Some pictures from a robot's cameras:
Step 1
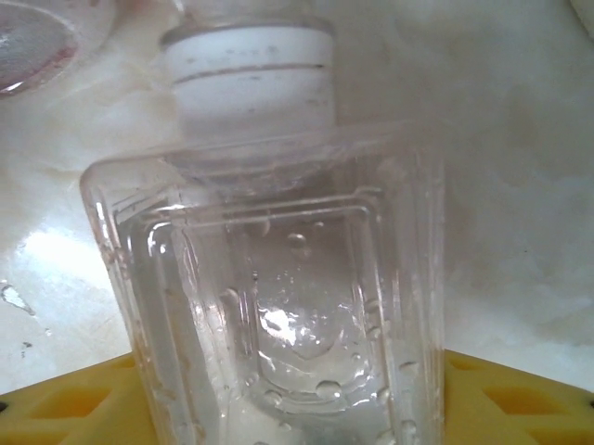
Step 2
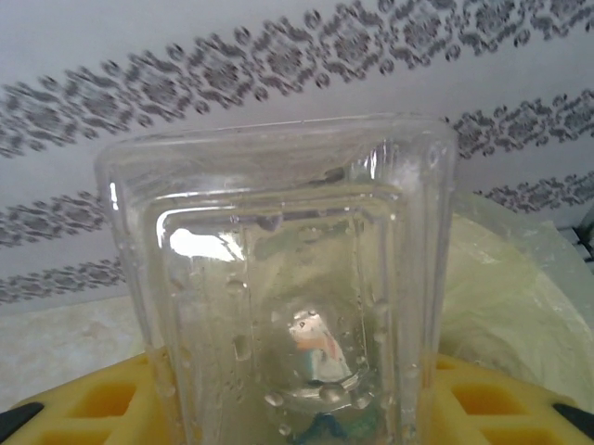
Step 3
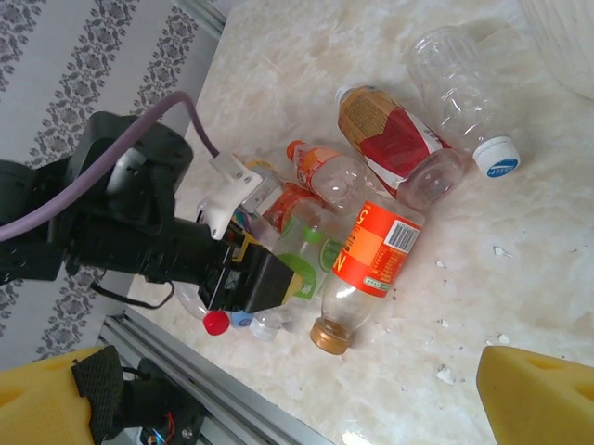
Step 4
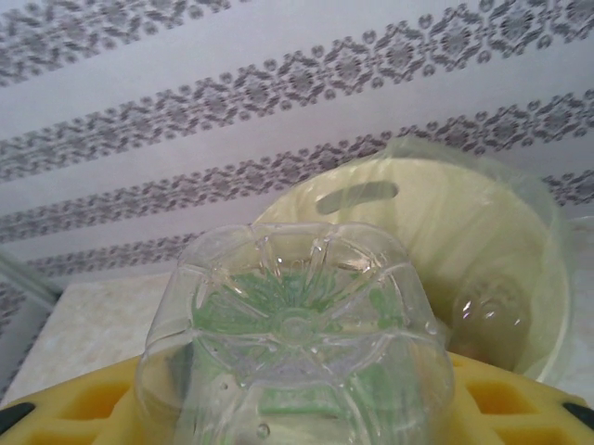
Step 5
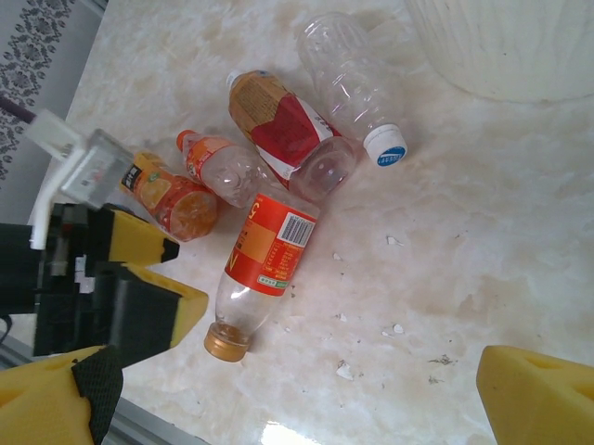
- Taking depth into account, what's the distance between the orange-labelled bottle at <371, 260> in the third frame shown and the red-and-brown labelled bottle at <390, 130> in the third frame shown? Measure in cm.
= 12.5
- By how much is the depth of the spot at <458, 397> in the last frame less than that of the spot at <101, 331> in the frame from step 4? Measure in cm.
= 49.3
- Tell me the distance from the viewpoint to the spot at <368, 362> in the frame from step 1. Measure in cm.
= 7.1
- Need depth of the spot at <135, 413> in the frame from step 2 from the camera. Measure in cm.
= 6.0
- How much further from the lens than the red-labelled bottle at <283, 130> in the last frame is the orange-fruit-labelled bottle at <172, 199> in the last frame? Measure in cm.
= 5.7
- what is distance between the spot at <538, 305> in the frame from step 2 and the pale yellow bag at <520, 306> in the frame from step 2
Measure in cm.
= 1.6
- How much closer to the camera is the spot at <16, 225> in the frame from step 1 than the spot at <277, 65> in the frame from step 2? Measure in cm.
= 21.7
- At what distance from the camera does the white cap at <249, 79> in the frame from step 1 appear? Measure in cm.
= 7.4
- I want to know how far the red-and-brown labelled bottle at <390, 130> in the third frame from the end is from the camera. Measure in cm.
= 34.4
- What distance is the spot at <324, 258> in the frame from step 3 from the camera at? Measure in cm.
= 38.4
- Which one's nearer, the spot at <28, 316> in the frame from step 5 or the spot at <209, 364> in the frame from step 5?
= spot at <209, 364> in the frame from step 5
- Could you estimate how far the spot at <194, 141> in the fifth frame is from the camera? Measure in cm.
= 39.8
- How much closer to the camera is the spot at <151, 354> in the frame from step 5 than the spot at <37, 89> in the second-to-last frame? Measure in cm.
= 27.7
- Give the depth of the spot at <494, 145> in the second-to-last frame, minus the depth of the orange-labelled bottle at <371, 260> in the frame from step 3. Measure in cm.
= 16.7
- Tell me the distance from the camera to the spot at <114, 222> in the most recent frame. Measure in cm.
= 29.2
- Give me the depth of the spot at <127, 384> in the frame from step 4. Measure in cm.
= 7.1
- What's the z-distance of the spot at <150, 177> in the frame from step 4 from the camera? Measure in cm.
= 59.5
